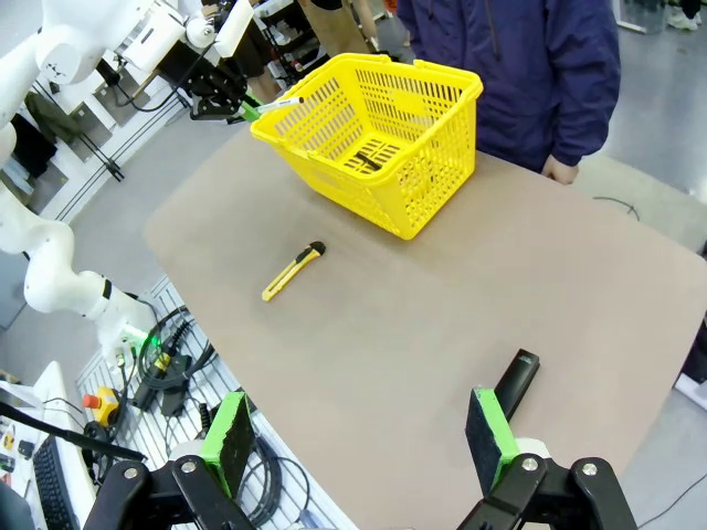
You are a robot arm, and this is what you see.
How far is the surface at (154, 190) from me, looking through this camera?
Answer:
Maybe 118.4 in.
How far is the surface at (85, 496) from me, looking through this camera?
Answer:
Maybe 28.1 in.
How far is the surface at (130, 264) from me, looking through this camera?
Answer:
Maybe 100.7 in.
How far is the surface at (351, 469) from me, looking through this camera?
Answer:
Maybe 19.3 in.
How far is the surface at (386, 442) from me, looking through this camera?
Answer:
Maybe 19.5 in.
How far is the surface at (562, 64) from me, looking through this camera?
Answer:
Maybe 23.2 in.
